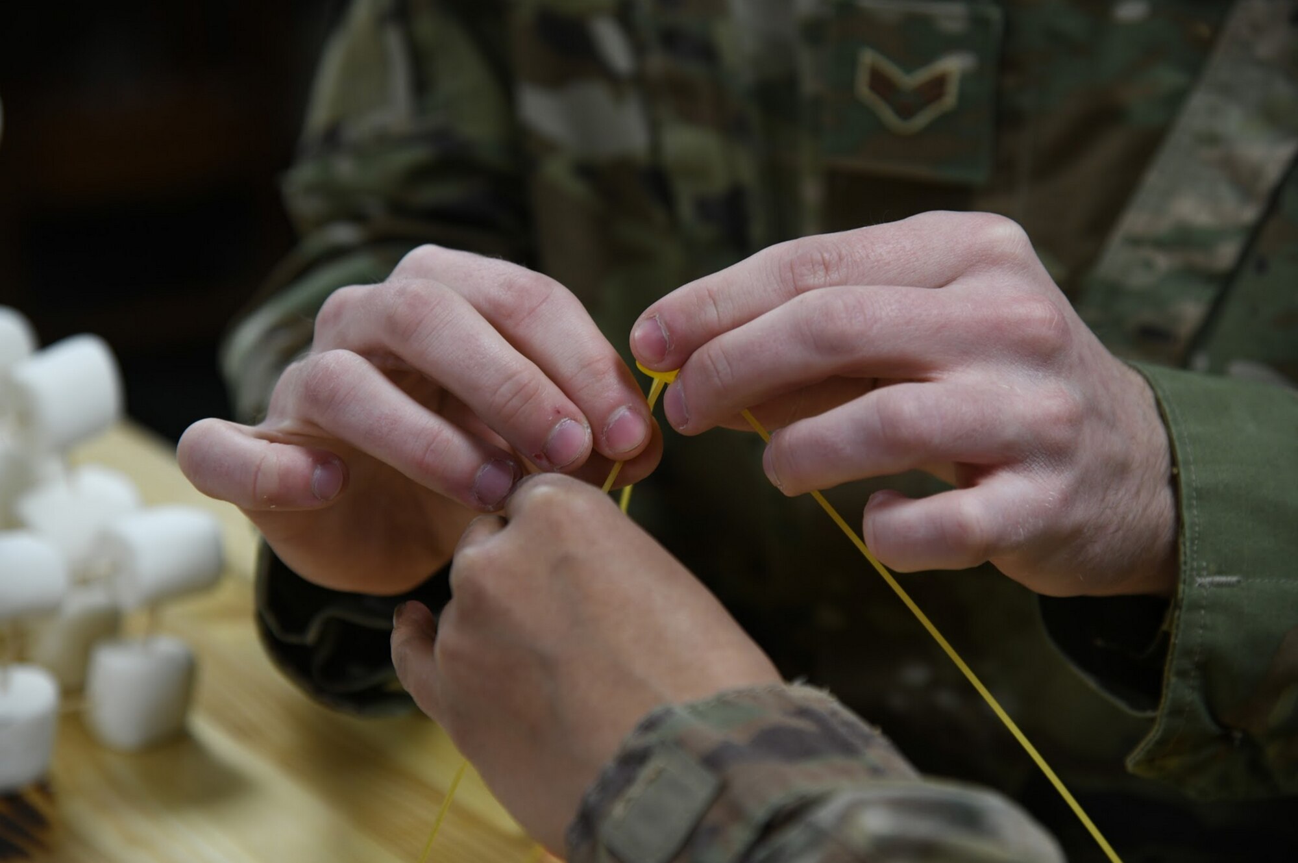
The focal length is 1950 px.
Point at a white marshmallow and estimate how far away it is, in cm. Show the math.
Location: (76, 510)
Opposite edges: (23, 526), (134, 486)
Size in pixels = √((134 - 23)² + (526 - 486)²) = 118 px
Actual size ≈ 3.2 cm
Depth = focal length × actual size / size in pixels = 1950 × 3.2 / 118 = 52.9 cm
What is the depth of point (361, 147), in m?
0.62
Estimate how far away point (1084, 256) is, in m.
0.54
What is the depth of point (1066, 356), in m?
0.40
